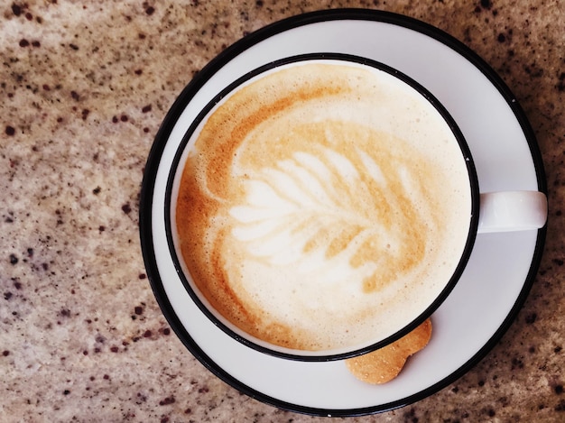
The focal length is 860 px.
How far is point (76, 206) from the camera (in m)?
0.360
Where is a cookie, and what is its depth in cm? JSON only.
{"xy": [389, 356], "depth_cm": 33.6}
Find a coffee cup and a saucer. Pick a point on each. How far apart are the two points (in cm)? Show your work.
Coffee cup: pixel (328, 207), depth ≈ 30.8 cm
Saucer: pixel (490, 251), depth ≈ 32.9 cm
Difference across the image ≈ 6.5 cm
Depth difference = 32.9 - 30.8 = 2.1 cm
Total distance = √(difference across the image² + depth difference²) = √(6.5² + 2.1²) = 6.8 cm
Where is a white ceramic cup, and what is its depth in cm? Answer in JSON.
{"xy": [479, 216], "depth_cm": 29.3}
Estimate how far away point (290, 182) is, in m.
0.307
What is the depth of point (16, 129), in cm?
35.8
